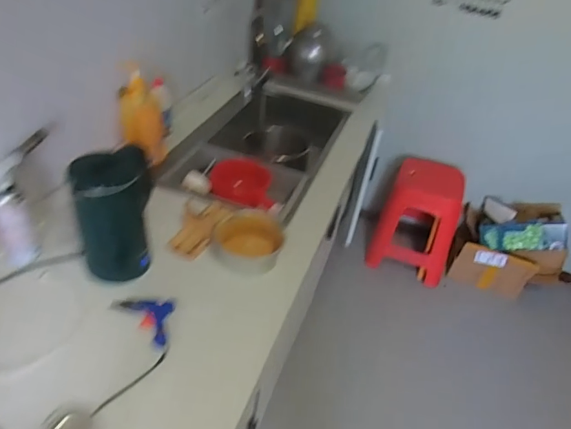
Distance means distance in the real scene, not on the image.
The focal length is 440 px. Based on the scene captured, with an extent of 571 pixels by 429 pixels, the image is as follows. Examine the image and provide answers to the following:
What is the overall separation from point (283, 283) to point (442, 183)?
1.213m

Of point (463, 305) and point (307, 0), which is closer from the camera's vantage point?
point (307, 0)

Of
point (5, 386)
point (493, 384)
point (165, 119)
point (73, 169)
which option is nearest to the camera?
point (5, 386)

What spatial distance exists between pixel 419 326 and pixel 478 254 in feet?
1.467

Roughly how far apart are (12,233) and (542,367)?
214.1cm

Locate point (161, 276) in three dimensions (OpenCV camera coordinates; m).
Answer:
(-0.278, 0.139, 0.979)

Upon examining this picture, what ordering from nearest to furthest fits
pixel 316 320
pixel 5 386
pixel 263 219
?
1. pixel 5 386
2. pixel 263 219
3. pixel 316 320

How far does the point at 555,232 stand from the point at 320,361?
1.142 metres

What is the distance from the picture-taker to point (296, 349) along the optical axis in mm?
1696

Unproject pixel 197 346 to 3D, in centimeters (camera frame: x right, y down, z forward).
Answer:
(-17.0, 25.7, 85.4)

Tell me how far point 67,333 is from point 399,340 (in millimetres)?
1648

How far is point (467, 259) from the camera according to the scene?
83.48 inches

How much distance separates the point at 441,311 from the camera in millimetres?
2167

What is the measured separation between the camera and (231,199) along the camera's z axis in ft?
4.347

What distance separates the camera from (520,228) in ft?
6.428

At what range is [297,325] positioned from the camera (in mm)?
1732

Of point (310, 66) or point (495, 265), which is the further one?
point (495, 265)

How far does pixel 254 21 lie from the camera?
1.697m

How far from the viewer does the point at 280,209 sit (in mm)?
1205

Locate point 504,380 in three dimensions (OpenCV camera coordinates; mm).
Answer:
(998, 759, 2002)

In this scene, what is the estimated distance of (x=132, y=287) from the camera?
0.941 metres

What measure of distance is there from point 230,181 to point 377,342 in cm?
121.8

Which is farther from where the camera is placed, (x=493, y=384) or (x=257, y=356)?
(x=493, y=384)
